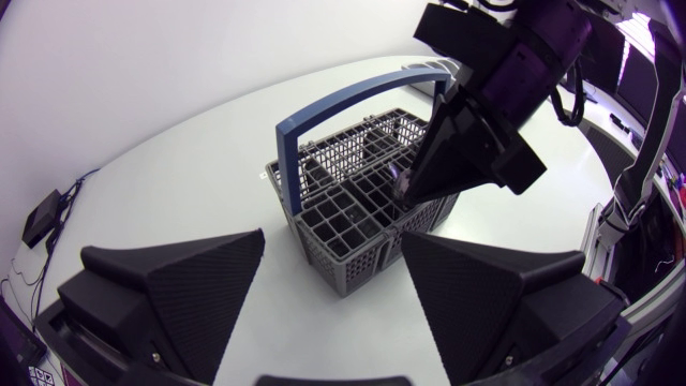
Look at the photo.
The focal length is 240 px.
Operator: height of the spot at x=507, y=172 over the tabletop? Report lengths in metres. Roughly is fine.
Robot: around 0.24 metres
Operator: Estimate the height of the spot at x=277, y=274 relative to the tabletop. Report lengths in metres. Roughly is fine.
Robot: around 0.00 metres
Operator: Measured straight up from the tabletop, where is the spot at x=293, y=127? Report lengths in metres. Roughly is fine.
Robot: around 0.21 metres
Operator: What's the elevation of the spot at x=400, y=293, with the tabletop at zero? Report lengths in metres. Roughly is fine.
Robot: around 0.00 metres
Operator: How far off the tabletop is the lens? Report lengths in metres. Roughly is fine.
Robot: around 0.30 metres
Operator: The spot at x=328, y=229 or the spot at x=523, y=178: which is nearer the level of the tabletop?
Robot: the spot at x=328, y=229
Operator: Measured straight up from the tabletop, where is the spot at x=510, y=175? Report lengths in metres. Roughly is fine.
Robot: around 0.24 metres
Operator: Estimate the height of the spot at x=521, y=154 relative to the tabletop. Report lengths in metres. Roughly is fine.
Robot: around 0.25 metres
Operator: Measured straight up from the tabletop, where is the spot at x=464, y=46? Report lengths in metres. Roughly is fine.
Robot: around 0.27 metres
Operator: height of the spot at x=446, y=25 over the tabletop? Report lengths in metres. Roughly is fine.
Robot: around 0.28 metres
